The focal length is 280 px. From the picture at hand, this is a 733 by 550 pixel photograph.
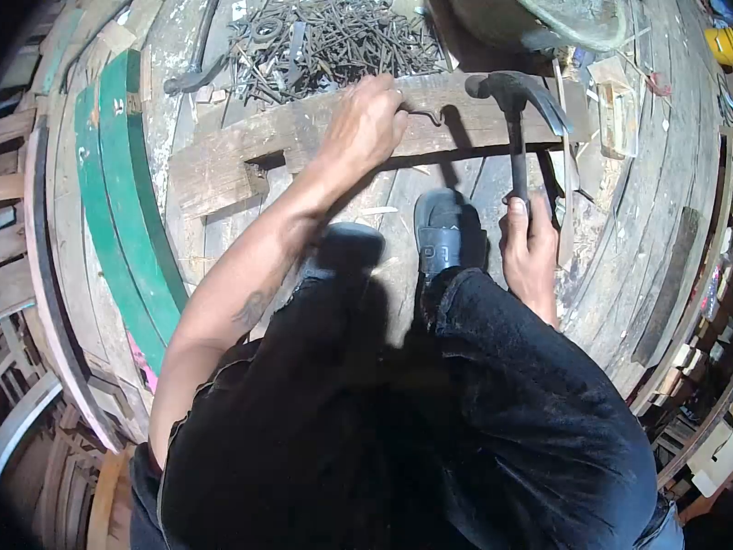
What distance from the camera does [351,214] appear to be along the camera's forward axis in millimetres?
470

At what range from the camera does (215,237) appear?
0.47 m

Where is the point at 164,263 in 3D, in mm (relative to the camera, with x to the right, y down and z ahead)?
(-418, -25, 471)

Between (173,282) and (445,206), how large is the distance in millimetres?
549

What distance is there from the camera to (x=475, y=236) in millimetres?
474

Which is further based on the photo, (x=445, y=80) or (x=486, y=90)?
(x=445, y=80)

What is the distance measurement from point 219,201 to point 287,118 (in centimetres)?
15.3

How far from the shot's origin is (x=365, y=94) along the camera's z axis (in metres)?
0.25

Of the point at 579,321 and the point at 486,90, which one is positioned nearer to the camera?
the point at 486,90

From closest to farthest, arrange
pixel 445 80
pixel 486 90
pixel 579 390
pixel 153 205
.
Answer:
1. pixel 579 390
2. pixel 486 90
3. pixel 445 80
4. pixel 153 205

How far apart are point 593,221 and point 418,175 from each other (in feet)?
1.42

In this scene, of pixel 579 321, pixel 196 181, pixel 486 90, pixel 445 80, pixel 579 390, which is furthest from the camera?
pixel 579 321

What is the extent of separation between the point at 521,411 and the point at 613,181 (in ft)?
2.03

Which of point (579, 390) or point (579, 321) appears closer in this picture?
point (579, 390)

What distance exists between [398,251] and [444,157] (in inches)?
7.33

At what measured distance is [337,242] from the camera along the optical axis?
443 mm

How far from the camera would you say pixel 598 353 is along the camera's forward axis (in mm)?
639

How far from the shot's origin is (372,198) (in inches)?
18.27

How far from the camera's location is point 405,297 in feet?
1.76

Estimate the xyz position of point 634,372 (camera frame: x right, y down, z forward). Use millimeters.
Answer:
(1072, 391, 690)

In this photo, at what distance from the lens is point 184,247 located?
47.8cm

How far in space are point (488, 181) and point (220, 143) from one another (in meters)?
0.44

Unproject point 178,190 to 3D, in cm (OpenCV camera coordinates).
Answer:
(-29.9, -13.2, 35.8)
